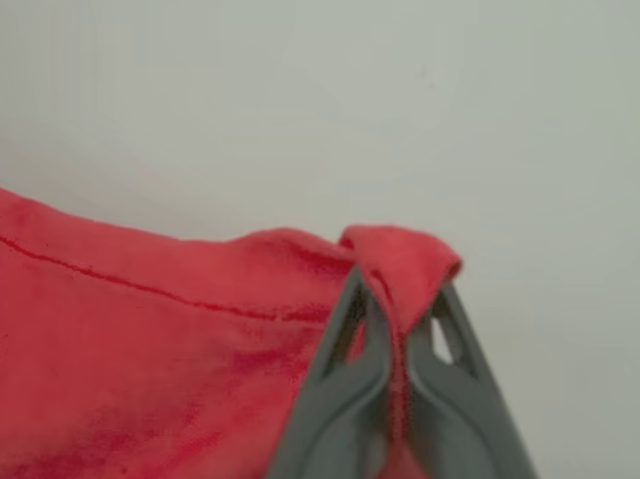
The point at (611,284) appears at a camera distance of 35.0cm.
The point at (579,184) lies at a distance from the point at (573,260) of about 4.3cm.
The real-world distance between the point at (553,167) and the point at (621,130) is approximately 4.0cm.
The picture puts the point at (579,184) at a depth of 34.9cm.
